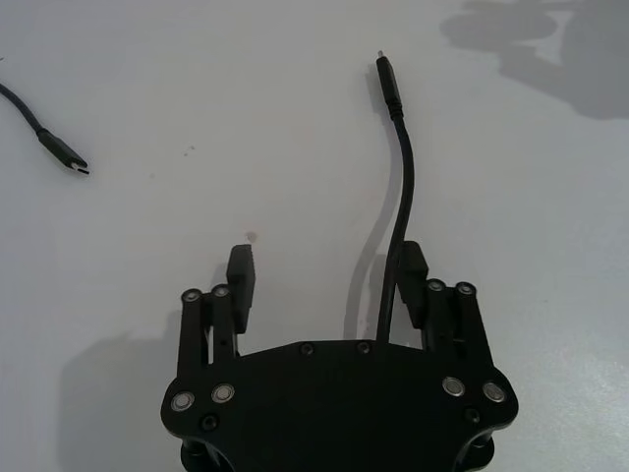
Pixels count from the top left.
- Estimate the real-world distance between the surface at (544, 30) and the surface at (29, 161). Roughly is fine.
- 31 cm
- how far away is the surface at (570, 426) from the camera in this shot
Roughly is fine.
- 16 cm
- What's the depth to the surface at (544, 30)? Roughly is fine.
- 23 cm
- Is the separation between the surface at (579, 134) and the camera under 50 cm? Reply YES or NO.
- YES
